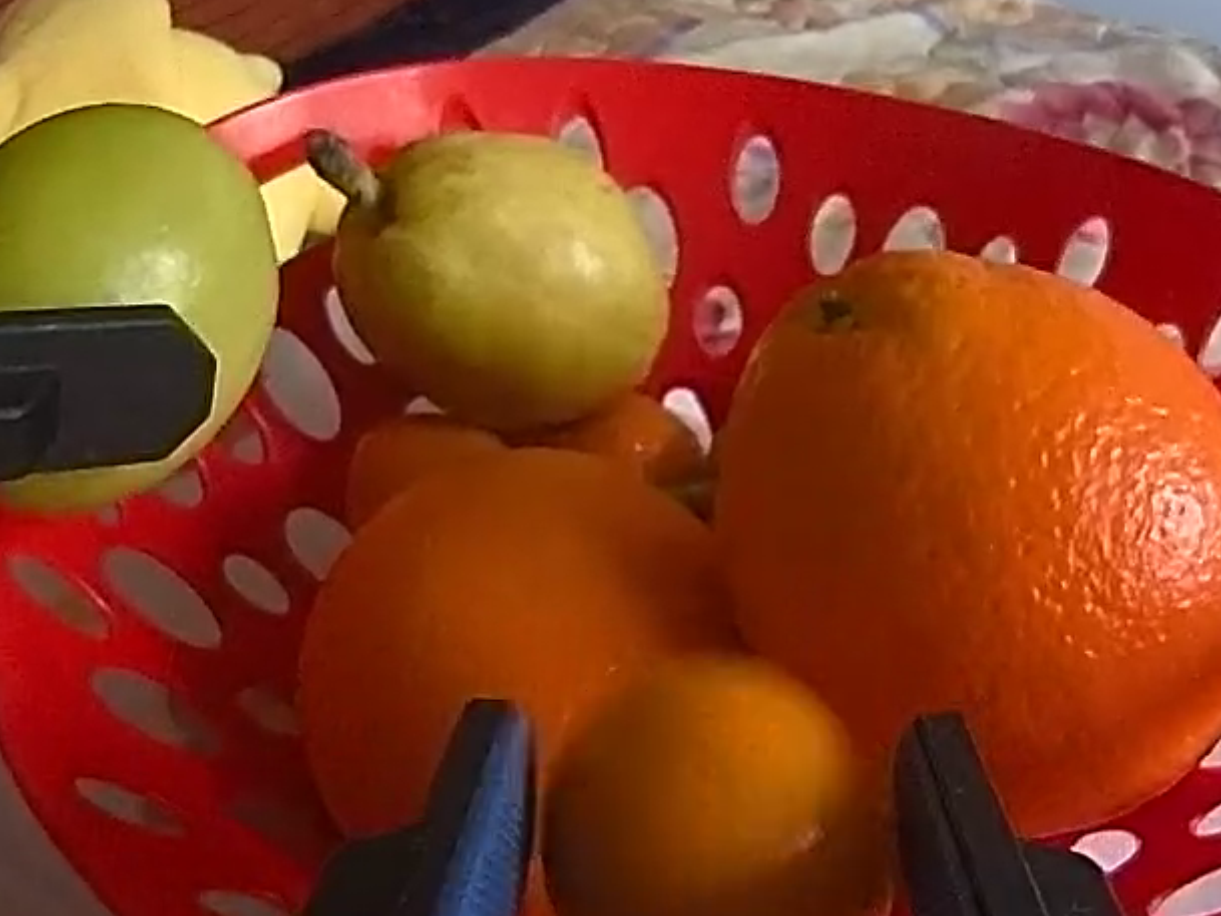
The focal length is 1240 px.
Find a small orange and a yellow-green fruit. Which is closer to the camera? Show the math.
Small orange: at (720, 838), depth ≈ 10.4 cm
Yellow-green fruit: at (498, 269), depth ≈ 21.8 cm
Compare the depths: 10.4 < 21.8
Closer to the camera: small orange
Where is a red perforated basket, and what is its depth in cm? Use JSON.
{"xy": [129, 640], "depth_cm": 18.6}
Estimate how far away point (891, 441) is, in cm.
15.0
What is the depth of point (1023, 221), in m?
0.266
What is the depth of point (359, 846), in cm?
9.5
